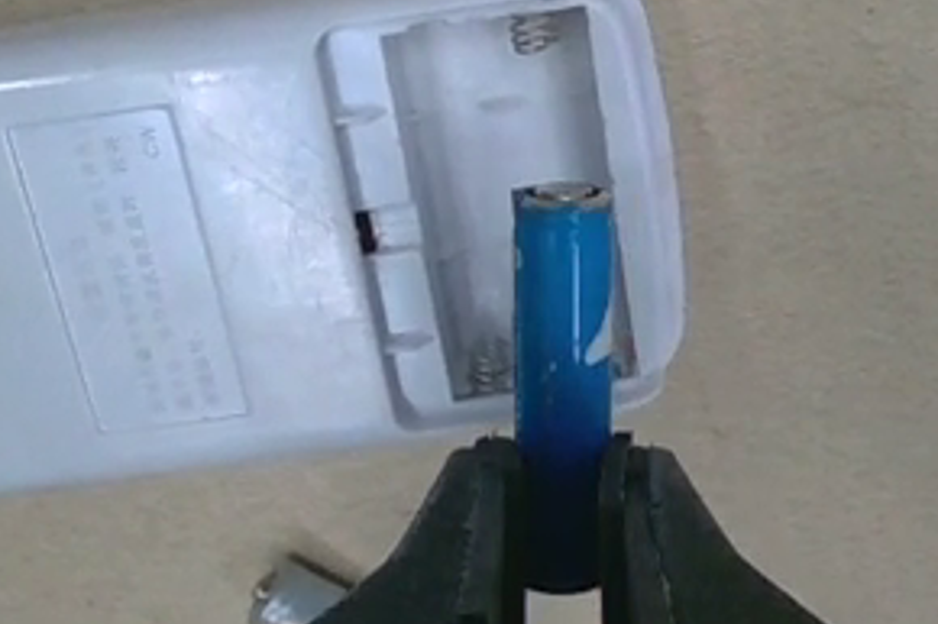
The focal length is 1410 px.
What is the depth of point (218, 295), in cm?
15.6
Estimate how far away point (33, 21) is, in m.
0.162
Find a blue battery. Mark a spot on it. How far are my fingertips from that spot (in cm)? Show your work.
Where the fingertips would meet: pixel (571, 430), depth ≈ 14.8 cm
Blue battery: pixel (567, 273), depth ≈ 13.8 cm
Ahead = object depth − fingertip depth = 13.8 − 14.8 = -1.0 cm
Right of the fingertips ≈ 0.0 cm
Down from the fingertips ≈ -1.7 cm
Total distance = √(ahead² + right² + down²) = √((-1.0)² + 0.0² + (-1.7)²) = 2.0 cm
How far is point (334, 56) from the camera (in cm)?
14.8
